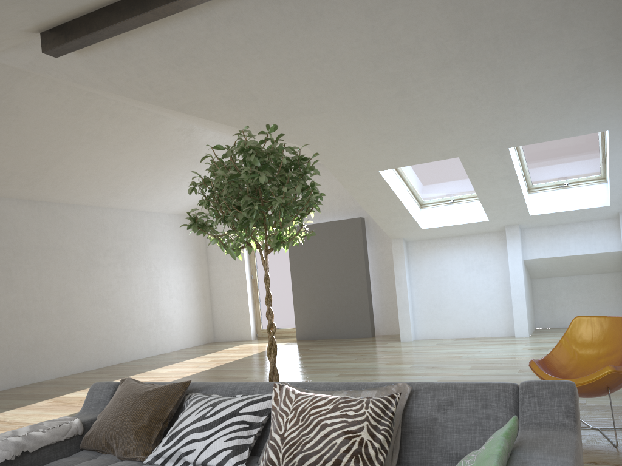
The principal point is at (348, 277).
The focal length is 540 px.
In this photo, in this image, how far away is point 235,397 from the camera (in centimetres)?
252

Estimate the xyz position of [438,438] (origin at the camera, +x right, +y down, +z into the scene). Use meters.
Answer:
(0.35, 0.62, 2.09)

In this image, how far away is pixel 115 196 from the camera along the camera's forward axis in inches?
365

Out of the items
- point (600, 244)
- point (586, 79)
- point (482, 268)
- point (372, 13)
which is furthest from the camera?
point (482, 268)

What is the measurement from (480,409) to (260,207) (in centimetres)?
142

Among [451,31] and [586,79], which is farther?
[586,79]

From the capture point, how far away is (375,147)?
6.48m

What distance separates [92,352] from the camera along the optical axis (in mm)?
9010

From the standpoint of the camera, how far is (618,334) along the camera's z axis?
12.1 ft

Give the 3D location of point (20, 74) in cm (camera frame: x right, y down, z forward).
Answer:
(-355, -220, 583)

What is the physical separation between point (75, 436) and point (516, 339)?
260 inches

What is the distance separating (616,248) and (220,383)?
22.5 feet

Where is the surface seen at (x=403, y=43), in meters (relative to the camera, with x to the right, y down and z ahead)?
(0.49, -2.12, 4.87)

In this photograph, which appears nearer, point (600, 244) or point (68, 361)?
point (600, 244)

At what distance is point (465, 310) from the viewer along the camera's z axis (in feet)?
28.6

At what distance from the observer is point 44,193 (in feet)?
27.1

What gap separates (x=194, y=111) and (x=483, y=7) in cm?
328

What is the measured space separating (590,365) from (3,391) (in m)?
7.55

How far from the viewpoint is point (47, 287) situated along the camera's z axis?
839cm

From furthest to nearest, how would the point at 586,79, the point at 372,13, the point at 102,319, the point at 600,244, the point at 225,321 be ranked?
1. the point at 225,321
2. the point at 102,319
3. the point at 600,244
4. the point at 586,79
5. the point at 372,13

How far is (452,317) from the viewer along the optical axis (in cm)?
880

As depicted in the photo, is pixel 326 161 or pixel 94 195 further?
pixel 94 195

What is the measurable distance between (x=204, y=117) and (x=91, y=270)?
4392 mm
